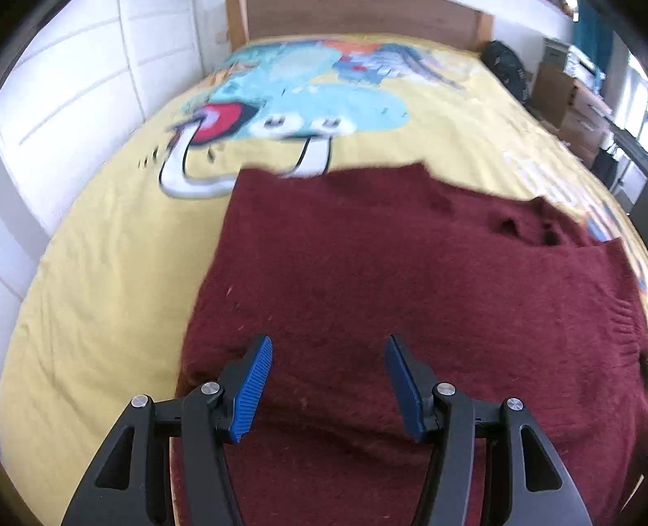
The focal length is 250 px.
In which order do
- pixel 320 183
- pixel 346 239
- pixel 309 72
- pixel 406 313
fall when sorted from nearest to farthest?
1. pixel 406 313
2. pixel 346 239
3. pixel 320 183
4. pixel 309 72

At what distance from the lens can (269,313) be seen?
13.1cm

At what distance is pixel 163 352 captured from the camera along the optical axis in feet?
0.50

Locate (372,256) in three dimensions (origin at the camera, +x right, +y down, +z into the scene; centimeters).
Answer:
(3.0, -0.4, 15.3)

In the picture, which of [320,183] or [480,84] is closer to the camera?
[320,183]

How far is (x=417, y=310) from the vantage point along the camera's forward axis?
132 millimetres

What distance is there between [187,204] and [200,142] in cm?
17.1

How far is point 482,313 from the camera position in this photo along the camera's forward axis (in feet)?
0.43

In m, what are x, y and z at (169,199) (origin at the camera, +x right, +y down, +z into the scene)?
(-0.188, -0.078, 0.258)

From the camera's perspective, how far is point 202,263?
20.0cm

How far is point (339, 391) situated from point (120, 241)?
288 millimetres

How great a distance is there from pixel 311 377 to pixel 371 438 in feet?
0.14

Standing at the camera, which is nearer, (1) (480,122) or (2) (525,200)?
(2) (525,200)

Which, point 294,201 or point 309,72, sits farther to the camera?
point 309,72

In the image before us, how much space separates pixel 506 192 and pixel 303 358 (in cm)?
31.9

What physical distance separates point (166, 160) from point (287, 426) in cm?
40.8

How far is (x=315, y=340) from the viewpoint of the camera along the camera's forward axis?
123 millimetres

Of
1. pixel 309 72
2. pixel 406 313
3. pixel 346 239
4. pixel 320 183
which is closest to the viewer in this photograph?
pixel 406 313

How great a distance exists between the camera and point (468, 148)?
321mm

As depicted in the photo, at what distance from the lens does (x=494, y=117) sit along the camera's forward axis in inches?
18.54

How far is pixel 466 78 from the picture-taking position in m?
0.71

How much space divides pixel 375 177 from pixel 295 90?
0.42m

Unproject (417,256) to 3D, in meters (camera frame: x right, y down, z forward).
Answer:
(0.061, -0.004, 0.155)
